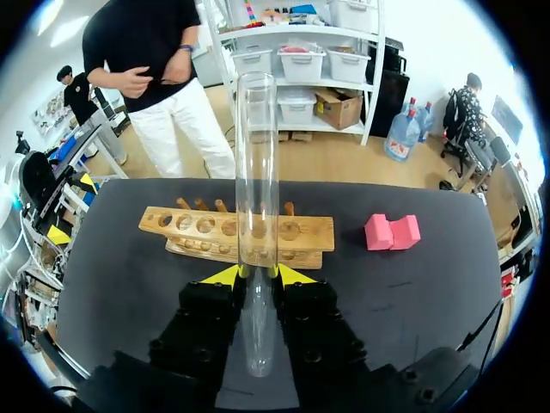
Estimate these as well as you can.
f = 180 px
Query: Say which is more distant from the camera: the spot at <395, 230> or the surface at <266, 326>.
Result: the spot at <395, 230>
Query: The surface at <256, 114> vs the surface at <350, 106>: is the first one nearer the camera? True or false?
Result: true
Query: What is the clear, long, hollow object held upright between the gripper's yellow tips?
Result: A clear tube
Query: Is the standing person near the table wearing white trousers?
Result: Yes, the standing person near the table is wearing white trousers.
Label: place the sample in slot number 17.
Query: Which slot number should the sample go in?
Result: The sample should go in slot number 17.
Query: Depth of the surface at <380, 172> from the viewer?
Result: 49 inches
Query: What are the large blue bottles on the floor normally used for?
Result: Holding drinking water
